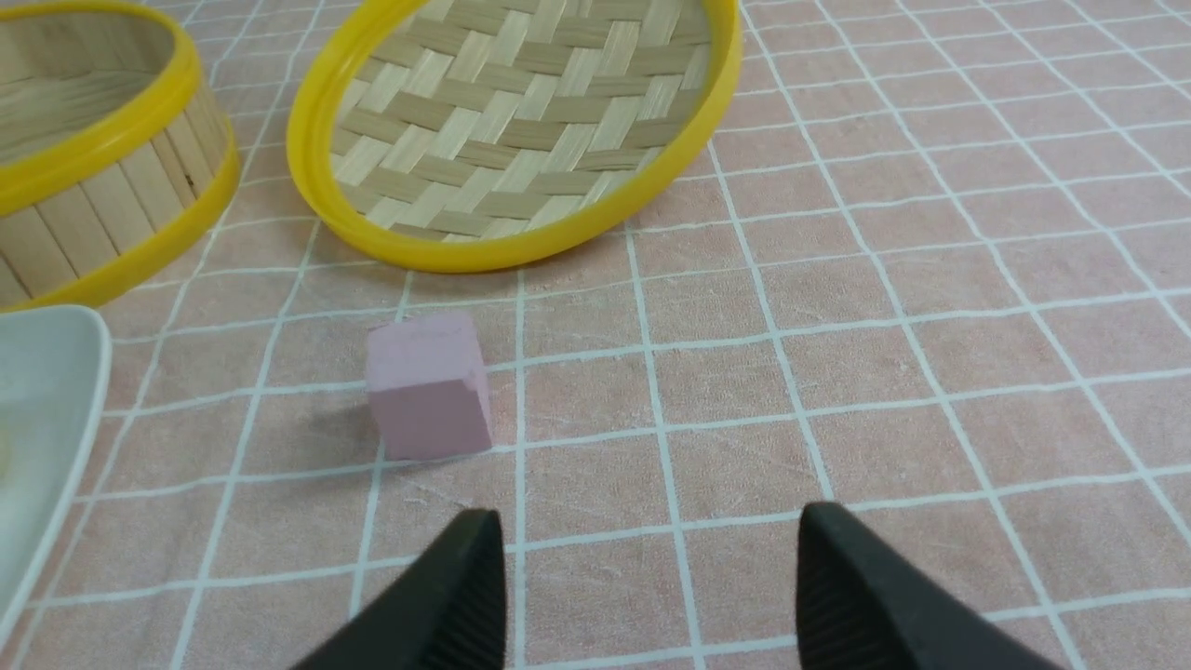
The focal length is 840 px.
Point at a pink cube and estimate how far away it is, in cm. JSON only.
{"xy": [427, 387], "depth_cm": 26.8}
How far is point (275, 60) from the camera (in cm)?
55.0
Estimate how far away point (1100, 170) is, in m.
0.386
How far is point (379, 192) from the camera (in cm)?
40.7
